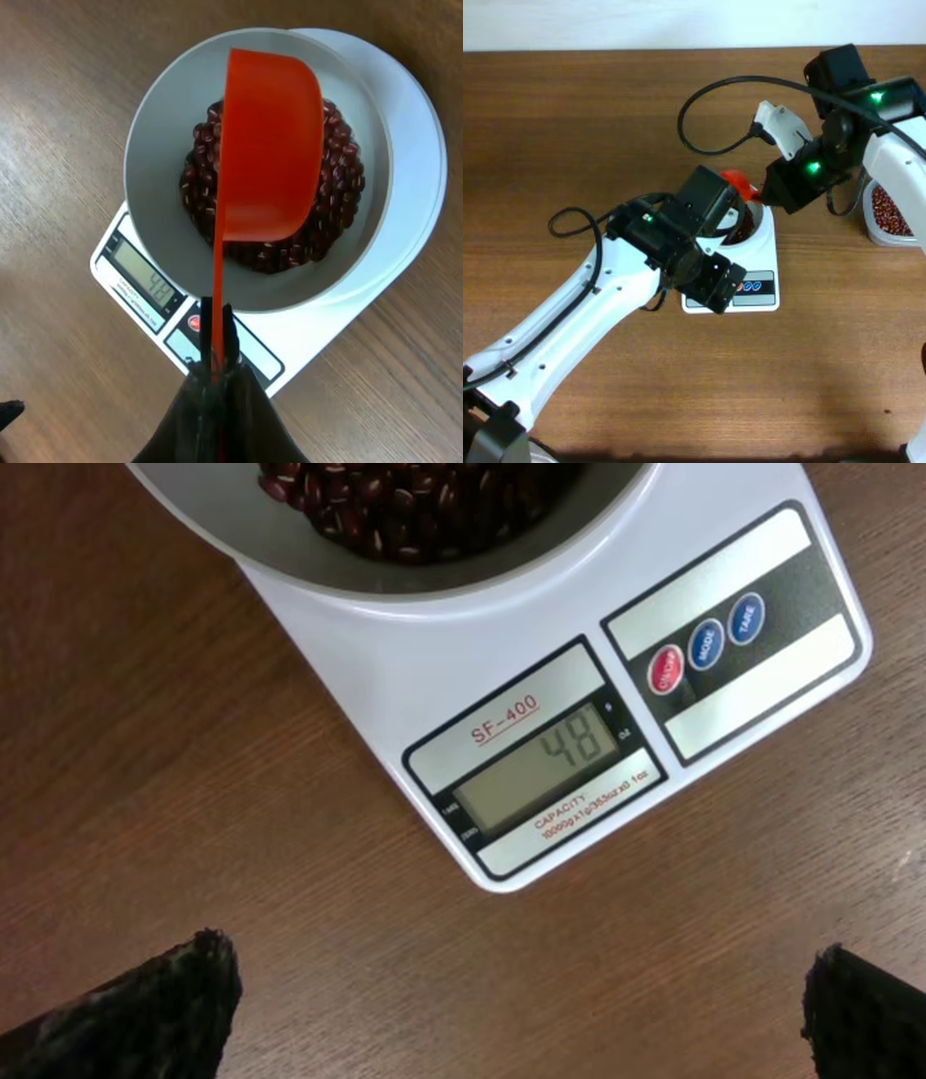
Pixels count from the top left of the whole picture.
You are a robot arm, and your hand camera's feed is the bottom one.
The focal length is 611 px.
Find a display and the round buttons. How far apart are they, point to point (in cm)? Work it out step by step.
Display: pixel (551, 777), depth ≈ 19.7 cm
Round buttons: pixel (706, 634), depth ≈ 18.8 cm
Offset in the image plane ≈ 6.5 cm
Depth offset = 19.7 - 18.8 = 0.9 cm
Distance = √(offset in the image plane² + depth offset²) = √(6.5² + 0.9²) = 6.6 cm
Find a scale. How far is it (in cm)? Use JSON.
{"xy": [758, 704], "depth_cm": 19.6}
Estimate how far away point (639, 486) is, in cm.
11.7
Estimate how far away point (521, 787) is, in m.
0.197
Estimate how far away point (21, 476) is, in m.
0.191
